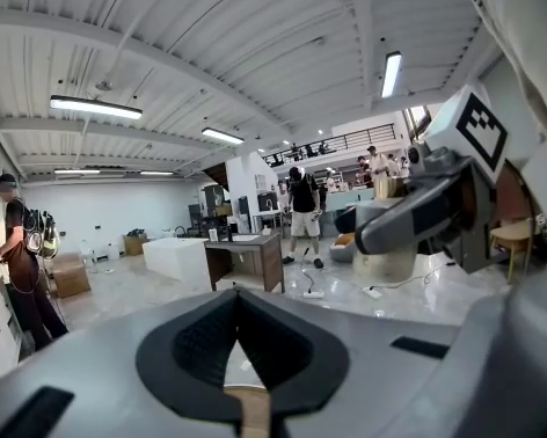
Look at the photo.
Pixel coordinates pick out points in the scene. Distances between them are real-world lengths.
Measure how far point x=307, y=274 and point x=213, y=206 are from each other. Approx. 4.58 m
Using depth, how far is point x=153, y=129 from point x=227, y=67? Approx. 2.16 m
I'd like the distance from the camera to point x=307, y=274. Approx. 2.73 m
